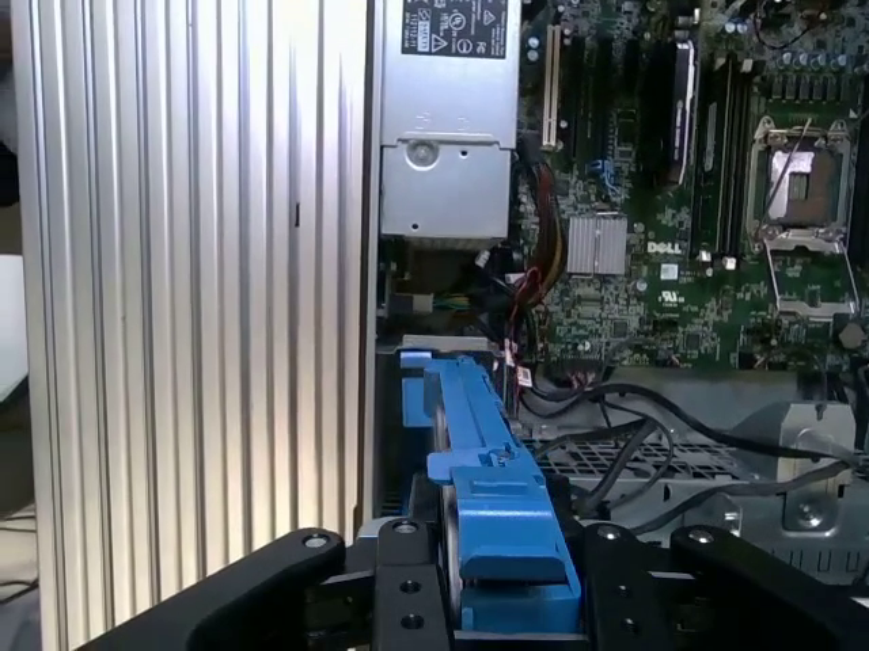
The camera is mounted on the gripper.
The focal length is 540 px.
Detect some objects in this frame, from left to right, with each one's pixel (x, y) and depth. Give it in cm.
black cable: [558, 395], 42.1 cm
black cable: [610, 357], 42.1 cm
black cable: [618, 388], 42.1 cm
black cable: [627, 429], 41.0 cm
green computer motherboard: [751, 250], 41.5 cm
black cable: [766, 488], 33.7 cm

